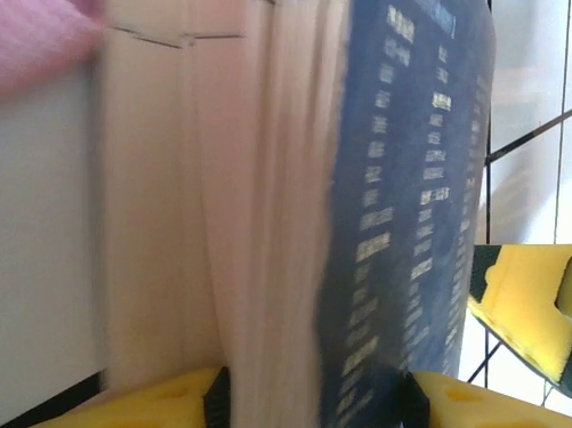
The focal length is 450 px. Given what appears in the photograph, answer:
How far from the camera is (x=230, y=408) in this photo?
88 mm

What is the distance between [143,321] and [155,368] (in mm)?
10

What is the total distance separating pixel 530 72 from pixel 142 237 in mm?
195

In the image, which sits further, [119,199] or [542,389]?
[542,389]

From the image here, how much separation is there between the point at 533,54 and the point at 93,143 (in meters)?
0.201

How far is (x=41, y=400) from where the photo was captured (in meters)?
0.074

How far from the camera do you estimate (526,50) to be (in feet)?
0.639

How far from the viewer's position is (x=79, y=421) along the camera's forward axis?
0.069m

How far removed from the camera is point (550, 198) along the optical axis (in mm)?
250

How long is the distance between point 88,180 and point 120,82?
0.67 inches

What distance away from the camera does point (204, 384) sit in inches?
3.23

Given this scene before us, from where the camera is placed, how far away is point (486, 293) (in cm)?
16.7

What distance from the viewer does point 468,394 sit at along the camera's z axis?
7.7 centimetres

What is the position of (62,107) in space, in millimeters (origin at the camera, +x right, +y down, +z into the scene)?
(-34, -16, 70)

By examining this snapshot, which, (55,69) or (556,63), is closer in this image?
(55,69)

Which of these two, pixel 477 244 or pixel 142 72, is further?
pixel 477 244

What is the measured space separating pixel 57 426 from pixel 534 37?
0.226 m

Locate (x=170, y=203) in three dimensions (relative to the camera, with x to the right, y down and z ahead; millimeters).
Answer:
(-21, -2, 85)

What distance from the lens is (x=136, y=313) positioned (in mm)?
83

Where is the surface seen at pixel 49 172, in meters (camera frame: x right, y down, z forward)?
(-0.036, -0.006, 0.070)

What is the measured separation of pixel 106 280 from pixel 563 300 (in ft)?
0.327

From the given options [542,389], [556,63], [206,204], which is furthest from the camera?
[542,389]

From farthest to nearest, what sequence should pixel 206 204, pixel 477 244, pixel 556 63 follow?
pixel 556 63 → pixel 477 244 → pixel 206 204
